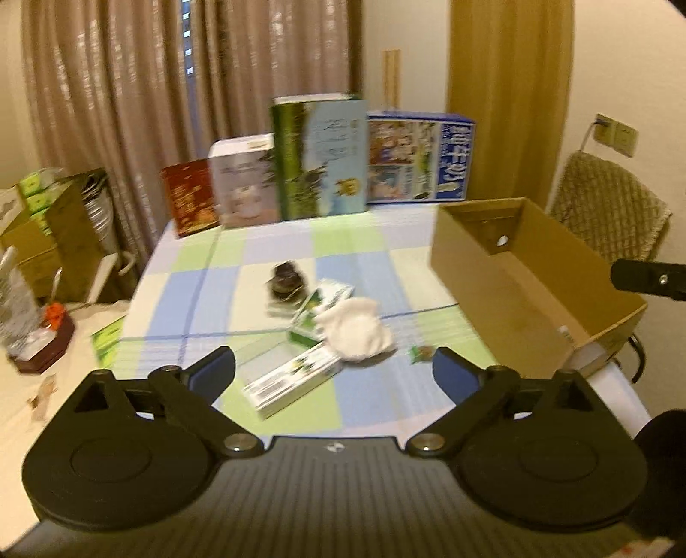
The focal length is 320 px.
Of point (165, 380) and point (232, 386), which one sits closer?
point (165, 380)

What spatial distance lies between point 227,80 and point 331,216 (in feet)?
3.384

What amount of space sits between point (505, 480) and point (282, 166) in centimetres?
66.1

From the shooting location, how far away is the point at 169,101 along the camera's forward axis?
120.0 cm

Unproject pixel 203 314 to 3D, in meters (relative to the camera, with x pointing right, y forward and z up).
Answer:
(-0.215, 0.491, -0.069)

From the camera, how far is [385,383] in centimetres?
39.3

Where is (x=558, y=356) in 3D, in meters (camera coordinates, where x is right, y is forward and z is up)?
(0.244, 0.277, -0.092)

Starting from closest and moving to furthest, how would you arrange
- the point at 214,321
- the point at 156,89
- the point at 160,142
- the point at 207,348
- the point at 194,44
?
the point at 207,348
the point at 214,321
the point at 194,44
the point at 156,89
the point at 160,142

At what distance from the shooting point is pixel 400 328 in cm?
46.9

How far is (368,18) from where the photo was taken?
1.075m

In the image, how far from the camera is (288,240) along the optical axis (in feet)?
2.162

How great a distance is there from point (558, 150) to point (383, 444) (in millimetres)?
1207

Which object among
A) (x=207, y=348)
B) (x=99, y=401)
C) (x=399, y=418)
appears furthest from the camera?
(x=207, y=348)

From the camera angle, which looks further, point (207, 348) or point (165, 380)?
point (207, 348)

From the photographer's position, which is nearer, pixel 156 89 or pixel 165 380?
pixel 165 380

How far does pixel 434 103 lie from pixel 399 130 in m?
0.237

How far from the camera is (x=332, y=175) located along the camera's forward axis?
67.2 centimetres

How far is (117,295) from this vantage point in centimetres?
124.4

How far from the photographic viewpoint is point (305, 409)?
14.33 inches

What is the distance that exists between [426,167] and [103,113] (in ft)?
4.814

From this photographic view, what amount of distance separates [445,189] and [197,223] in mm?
608

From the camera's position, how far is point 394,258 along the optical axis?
0.606 metres

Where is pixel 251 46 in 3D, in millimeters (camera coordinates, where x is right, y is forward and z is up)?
(-378, 1165, 1030)
